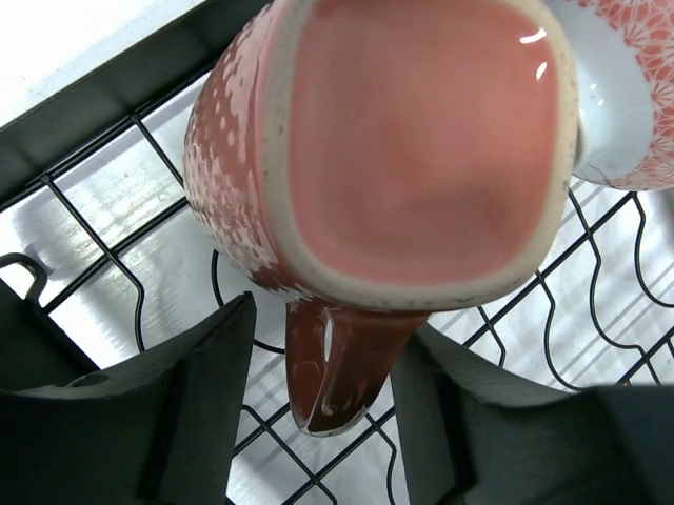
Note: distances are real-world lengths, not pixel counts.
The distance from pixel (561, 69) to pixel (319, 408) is nine centimetres.
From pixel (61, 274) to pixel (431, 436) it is fifteen centimetres.
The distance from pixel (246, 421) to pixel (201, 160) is thirteen centimetres.
